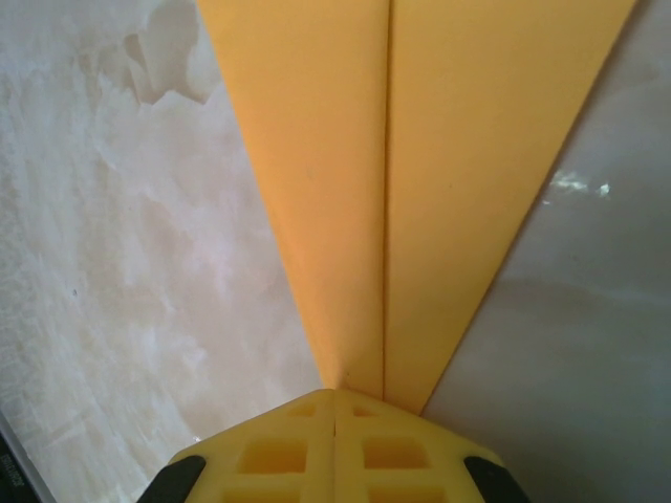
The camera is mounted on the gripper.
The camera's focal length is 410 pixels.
What is the direct line distance between point (310, 169) and point (165, 34)? Use millimetres.
Answer: 69 mm
Do you think point (496, 248) or point (59, 73) is closer to the camera?
Answer: Point (496, 248)
Let me check the distance from point (496, 248) to point (133, 118). Use millimetres.
Answer: 118 mm
How much distance separates the camera from point (310, 169)? Use millimetres.
Answer: 79 mm
Depth estimate for point (165, 34), please. Use millimetres.
Answer: 111 mm
